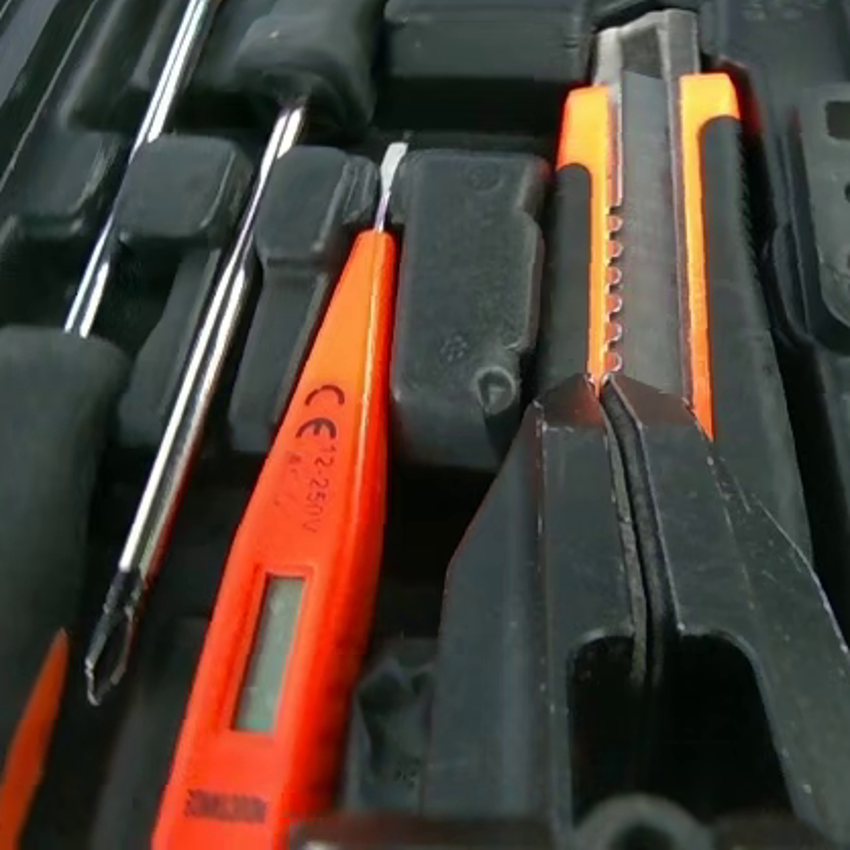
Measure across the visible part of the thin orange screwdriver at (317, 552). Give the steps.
Real span ≈ 1.8 cm
Opposite edges: (238, 532), (380, 569)
Span in pixels = √((380 - 238)² + (569 - 532)²) = 147 px
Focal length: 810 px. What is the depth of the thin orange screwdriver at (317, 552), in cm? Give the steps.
Depth = focal length · real span / span in pixels = 810 · 1.8 / 147 = 9.9 cm
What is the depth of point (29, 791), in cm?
9.7
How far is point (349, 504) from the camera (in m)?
0.100
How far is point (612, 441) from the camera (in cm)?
8.2
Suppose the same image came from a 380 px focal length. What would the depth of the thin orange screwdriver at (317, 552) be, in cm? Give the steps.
Depth = focal length · real span / span in pixels = 380 · 1.8 / 147 = 4.7 cm
